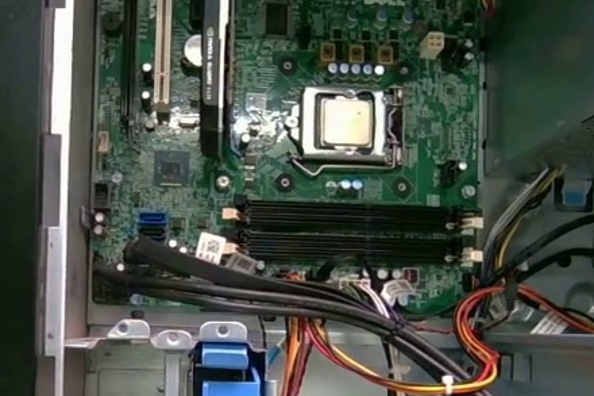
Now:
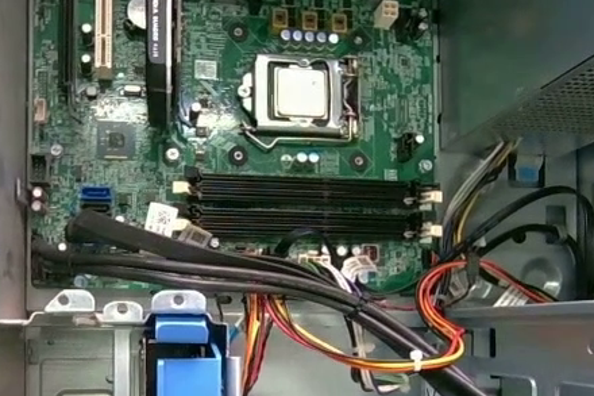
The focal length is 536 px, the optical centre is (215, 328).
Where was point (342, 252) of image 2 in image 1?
[382, 275]
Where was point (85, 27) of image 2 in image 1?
[146, 66]
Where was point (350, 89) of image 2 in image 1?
[394, 118]
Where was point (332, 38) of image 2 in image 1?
[378, 69]
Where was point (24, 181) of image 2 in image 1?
[88, 207]
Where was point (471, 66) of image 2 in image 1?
[516, 96]
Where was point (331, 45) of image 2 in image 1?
[377, 76]
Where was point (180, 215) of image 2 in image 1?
[228, 240]
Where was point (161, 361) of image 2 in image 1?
[206, 383]
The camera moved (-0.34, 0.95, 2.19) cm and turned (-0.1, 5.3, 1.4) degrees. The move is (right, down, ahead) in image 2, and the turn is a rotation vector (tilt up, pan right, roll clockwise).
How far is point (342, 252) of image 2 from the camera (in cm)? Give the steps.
Same point in image 1: (382, 275)
Lens distortion: small
Without the rotation = (382, 275) rotated by (0.1, -5.3, -1.4) degrees = (328, 272)
Shift in y = 272 - 252 = 20 px
Pixels from centre = 272 - 328 = -56 px
Depth = (focal length * move down - pixels from centre * move ahead) / shift = (536 * 0.95 - (-56) * 2.19) / 20 = (509.2 - (-122.64)) / 20 = 631.84 / 20 = 31.6 cm
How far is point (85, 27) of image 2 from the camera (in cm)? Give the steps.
Same point in image 1: (146, 66)
Lens distortion: small
Without the rotation = (146, 66) rotated by (0.1, -5.3, -1.4) degrees = (88, 63)
Shift in y = 63 - 27 = 36 px
Pixels from centre = 63 - 328 = -265 px
Depth = (focal length * move down - pixels from centre * move ahead) / shift = (536 * 0.95 - (-265) * 2.19) / 36 = (509.2 - (-580.35)) / 36 = 1089.55 / 36 = 30.3 cm
